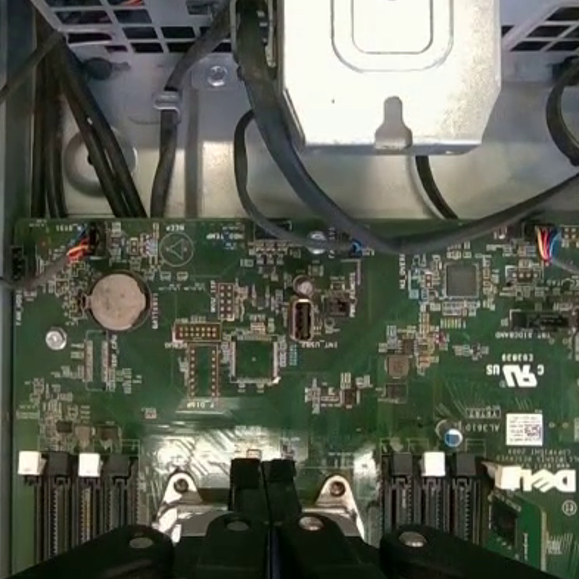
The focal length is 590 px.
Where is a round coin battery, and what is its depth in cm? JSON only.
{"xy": [118, 299], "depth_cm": 20.6}
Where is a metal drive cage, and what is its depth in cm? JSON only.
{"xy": [389, 16], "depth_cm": 12.9}
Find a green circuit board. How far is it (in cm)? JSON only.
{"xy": [249, 341], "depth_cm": 21.1}
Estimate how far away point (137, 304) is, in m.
0.206
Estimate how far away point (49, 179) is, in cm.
22.7
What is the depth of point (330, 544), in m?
0.105
